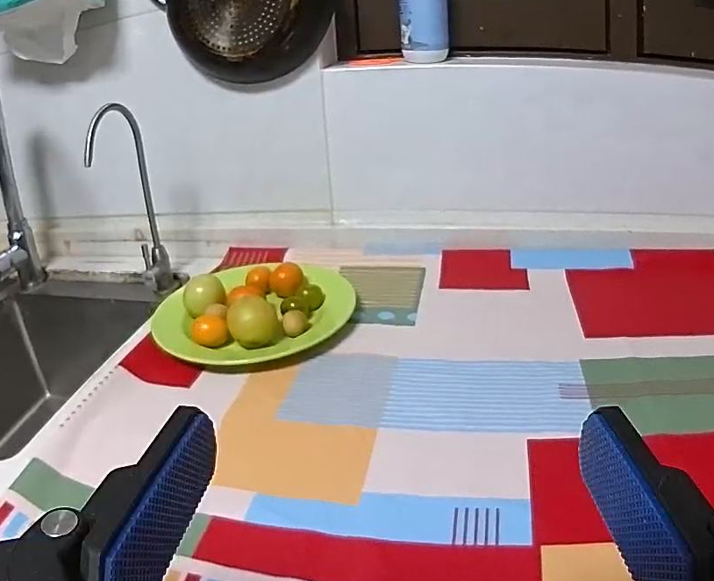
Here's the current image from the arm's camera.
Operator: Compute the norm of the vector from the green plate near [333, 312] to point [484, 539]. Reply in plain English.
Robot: Close to 29.8 cm.
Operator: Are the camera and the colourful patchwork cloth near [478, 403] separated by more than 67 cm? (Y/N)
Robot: N
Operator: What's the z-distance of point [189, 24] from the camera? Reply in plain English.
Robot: I'd estimate 59.2 cm.
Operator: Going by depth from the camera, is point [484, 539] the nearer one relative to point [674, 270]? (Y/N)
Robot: Y
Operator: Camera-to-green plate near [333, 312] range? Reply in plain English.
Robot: About 54.9 cm.
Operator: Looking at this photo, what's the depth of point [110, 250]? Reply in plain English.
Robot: It's 79.0 cm away.
